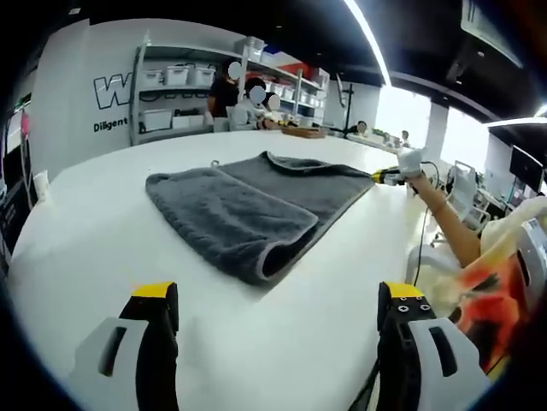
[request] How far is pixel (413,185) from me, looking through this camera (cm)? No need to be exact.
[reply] 40 cm
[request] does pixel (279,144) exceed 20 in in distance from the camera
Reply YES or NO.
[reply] YES
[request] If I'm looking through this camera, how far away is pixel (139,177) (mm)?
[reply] 360 mm
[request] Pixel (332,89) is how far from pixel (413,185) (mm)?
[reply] 5815 mm
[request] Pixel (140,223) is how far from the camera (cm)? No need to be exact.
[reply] 21 cm
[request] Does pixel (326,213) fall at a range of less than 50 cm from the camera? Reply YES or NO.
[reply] YES
